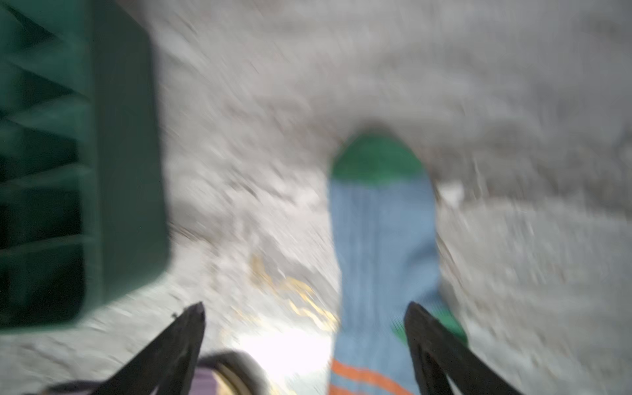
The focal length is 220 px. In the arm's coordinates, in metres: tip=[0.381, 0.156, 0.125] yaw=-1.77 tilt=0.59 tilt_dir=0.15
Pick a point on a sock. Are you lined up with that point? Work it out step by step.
Sock: at (391, 266)
Going straight down, the gripper lands at: (331, 259)
Gap right in the image ≈ 0.055 m
Gap up in the image ≈ -0.003 m
Image right, in the arm's axes = (cos(yaw), sin(yaw)) = (cos(-1.77), sin(-1.77)) = (-0.198, -0.980)
Image up, in the arm's axes = (-sin(yaw), cos(yaw)) = (0.980, -0.198)
Move = gap right × image right + gap up × image up = 0.055 × (-0.198, -0.980) + (-0.003) × (0.980, -0.198) = (-0.014, -0.053) m
New position = tip + move = (0.381, 0.156) + (-0.014, -0.053) = (0.367, 0.103) m
Length of the move = √((-0.014)² + (-0.053)²) = 0.055 m
Lined up (within 0.02 m)? 0.055 ≥ 0.02, so no
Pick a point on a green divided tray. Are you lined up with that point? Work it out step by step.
Green divided tray: at (73, 258)
Going straight down, the gripper lands at: (331, 259)
Gap right in the image ≈ -0.283 m
Gap up in the image ≈ -0.004 m
Image right, in the arm's axes = (cos(yaw), sin(yaw)) = (cos(-1.77), sin(-1.77)) = (-0.198, -0.980)
Image up, in the arm's axes = (-sin(yaw), cos(yaw)) = (0.980, -0.198)
Move = gap right × image right + gap up × image up = -0.283 × (-0.198, -0.980) + (-0.004) × (0.980, -0.198) = (0.052, 0.278) m
New position = tip + move = (0.381, 0.156) + (0.052, 0.278) = (0.433, 0.434) m
Length of the move = √(0.052² + 0.278²) = 0.283 m
Lined up (within 0.02 m)? 0.283 ≥ 0.02, so no
